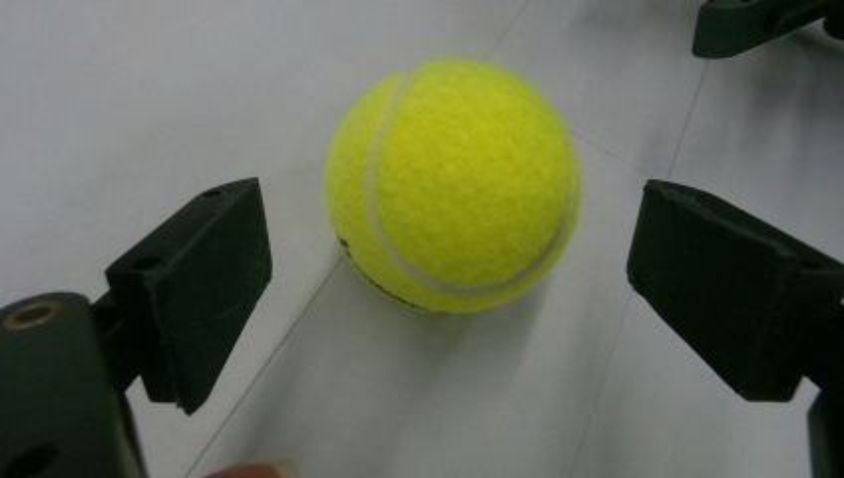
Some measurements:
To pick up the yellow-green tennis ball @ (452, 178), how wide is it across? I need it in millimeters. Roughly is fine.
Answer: 61 millimetres
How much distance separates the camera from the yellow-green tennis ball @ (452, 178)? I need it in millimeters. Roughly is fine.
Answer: 89 millimetres
